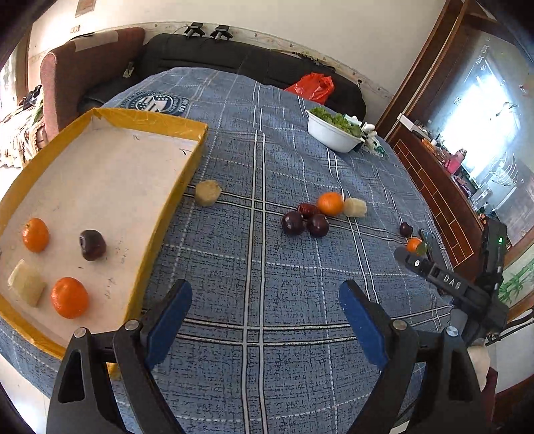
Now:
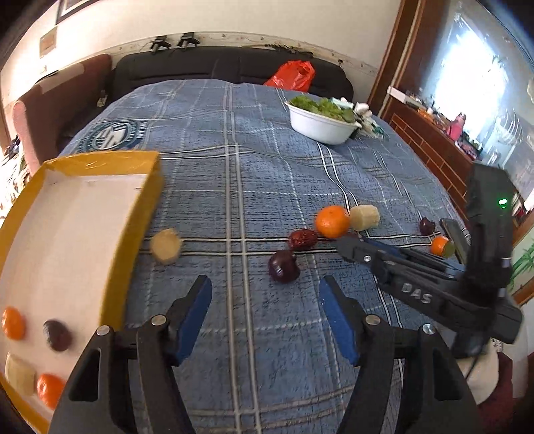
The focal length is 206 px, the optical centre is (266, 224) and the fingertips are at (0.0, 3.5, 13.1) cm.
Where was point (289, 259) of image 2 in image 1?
[297, 220]
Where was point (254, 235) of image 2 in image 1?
[272, 200]
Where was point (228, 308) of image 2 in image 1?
[249, 244]
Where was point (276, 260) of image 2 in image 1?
[288, 218]
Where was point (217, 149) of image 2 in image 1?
[247, 135]
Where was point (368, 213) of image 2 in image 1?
[359, 204]
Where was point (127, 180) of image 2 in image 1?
[173, 141]
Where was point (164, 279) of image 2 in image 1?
[201, 216]
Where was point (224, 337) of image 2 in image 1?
[243, 264]
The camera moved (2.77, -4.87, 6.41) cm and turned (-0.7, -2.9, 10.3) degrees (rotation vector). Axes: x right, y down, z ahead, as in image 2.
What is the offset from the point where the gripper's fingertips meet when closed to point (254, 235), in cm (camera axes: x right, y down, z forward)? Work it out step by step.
Same point in image 1: (272, 200)
Lens distortion: small
With the camera's turn undone = (272, 200) rotated by (0.7, 2.9, -10.3) degrees = (278, 196)
Parallax in y = 196 - 235 = -39 px
Pixels from centre = 196 - 224 = -28 px
Depth = (focal length * move down - pixels from centre * move ahead) / parallax = (206 * (-4.87) - (-28) * 6.41) / (-39) = (-1003.22 - (-179.48)) / (-39) = -823.74 / (-39) = 21.1 cm
Right of the camera = (x - centre x) * depth / focal length = (254 - 266) * 21.1 / 206 = -1.2 cm
Down from the camera = (y - centre y) * depth / focal length = (235 - 224) * 21.1 / 206 = 1.1 cm
Offset = (right, down, depth) - fingertips = (-1.2, 1.1, 21.1) - (0.0, 3.5, 13.1) = (-1.2, -2.4, 8.0) cm
Between the fingers? no
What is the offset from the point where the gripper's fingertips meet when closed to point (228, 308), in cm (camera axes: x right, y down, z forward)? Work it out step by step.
Same point in image 1: (249, 244)
Lens distortion: too large to triangulate
Depth by eye: about 15.8 cm
Right of the camera: about -3.1 cm
Down from the camera: about 6.9 cm
Offset = (right, down, depth) - fingertips = (-3.1, 6.9, 15.8) - (0.0, 3.5, 13.1) = (-3.1, 3.4, 2.7) cm
Between the fingers? no
